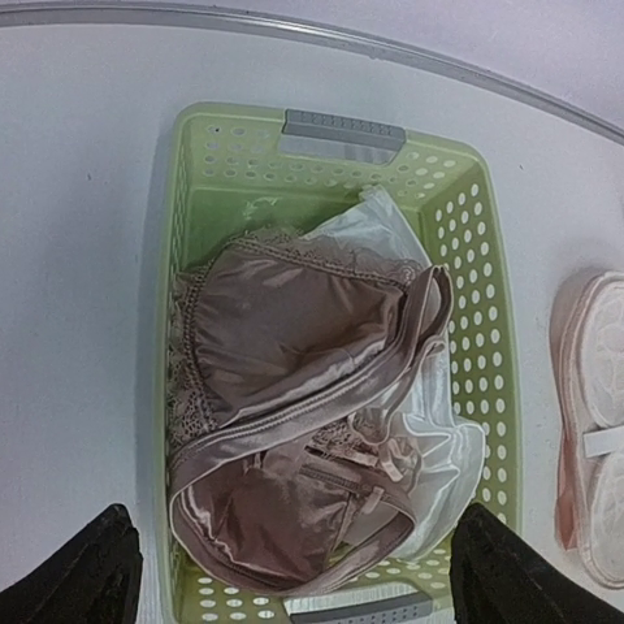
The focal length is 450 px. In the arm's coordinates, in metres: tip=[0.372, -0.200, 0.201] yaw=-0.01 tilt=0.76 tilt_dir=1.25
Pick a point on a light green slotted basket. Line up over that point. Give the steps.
Light green slotted basket: at (235, 185)
Spot straight below the gripper: (224, 472)
Gap right in the image ≈ 0.004 m
Gap up in the image ≈ 0.190 m
Image right, in the arm's axes = (cos(yaw), sin(yaw)) = (cos(-0.01), sin(-0.01)) = (1.000, -0.010)
Image up, in the arm's axes = (-sin(yaw), cos(yaw)) = (0.010, 1.000)
Move = gap right × image right + gap up × image up = 0.004 × (1.000, -0.010) + 0.190 × (0.010, 1.000) = (0.006, 0.190) m
New position = tip + move = (0.372, -0.200) + (0.006, 0.190) = (0.378, -0.010) m
Distance to move = √(0.006² + 0.190²) = 0.190 m
Lined up before the move (within 0.02 m)? 0.190 ≥ 0.02, so no
